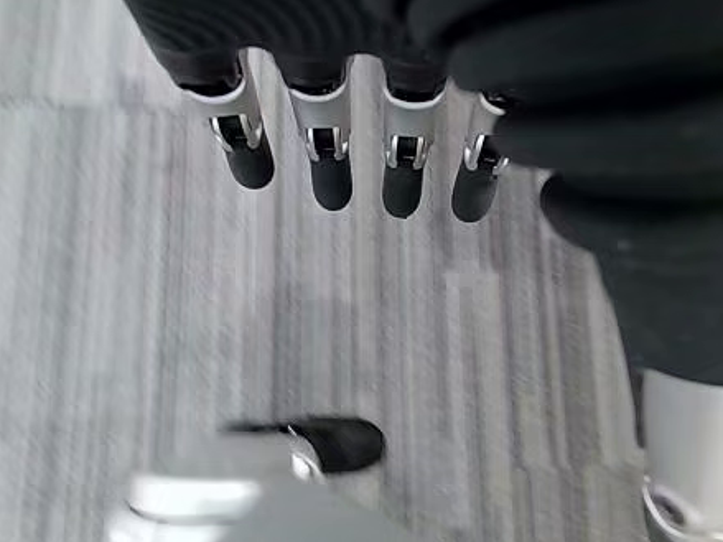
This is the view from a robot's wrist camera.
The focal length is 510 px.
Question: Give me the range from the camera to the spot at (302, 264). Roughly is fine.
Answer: Looks like 0.62 m.

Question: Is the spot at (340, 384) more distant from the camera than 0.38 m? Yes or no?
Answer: yes

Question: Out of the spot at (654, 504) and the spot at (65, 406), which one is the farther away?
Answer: The farther one is the spot at (65, 406).

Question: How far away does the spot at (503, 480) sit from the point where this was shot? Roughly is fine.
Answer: About 0.59 m.

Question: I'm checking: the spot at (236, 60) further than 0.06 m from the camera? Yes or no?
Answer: yes

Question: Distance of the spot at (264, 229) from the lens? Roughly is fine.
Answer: Roughly 0.63 m.

